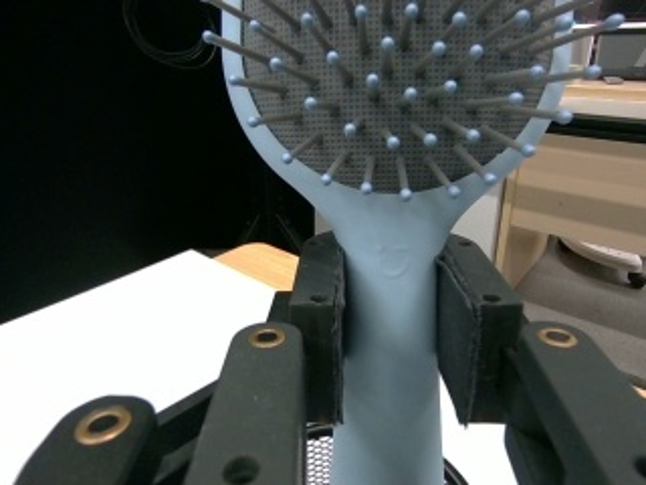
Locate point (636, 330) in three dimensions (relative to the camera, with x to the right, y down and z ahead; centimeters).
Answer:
(102.2, 28.7, 135.9)

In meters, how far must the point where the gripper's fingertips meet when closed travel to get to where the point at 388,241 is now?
0.032

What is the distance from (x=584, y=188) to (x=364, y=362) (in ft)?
4.257

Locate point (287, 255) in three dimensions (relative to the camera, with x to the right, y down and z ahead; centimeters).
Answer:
(-4.4, 1.7, 56.6)

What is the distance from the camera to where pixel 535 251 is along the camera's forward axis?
5.637 feet

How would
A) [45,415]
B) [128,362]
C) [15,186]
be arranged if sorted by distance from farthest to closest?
1. [15,186]
2. [128,362]
3. [45,415]

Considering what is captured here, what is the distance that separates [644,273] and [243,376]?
2.064m

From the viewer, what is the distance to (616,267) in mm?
1564

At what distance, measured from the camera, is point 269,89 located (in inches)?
3.05

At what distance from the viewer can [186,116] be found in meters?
1.244

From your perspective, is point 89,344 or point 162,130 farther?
point 162,130

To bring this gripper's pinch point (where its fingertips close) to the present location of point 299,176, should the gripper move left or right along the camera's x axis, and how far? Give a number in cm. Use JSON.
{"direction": "left", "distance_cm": 2.0}

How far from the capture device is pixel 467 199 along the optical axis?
79 millimetres

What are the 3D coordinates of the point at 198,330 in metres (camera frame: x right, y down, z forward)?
(-0.109, 0.078, 0.395)

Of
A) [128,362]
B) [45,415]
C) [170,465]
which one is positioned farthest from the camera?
[128,362]

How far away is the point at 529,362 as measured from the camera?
62 mm

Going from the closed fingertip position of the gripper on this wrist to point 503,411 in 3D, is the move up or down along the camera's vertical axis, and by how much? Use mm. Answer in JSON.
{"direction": "down", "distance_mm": 22}

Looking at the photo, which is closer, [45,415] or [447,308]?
[447,308]

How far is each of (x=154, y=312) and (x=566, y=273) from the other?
1.705 metres

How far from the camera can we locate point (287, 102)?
79 mm

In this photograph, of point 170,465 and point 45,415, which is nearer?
point 170,465

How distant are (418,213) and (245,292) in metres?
0.387

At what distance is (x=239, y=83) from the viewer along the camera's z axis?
0.255ft

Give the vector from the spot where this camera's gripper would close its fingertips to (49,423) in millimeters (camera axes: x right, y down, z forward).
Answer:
(-200, 116, 195)

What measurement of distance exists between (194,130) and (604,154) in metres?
1.112

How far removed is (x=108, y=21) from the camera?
103.4cm

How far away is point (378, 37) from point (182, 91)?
1.271m
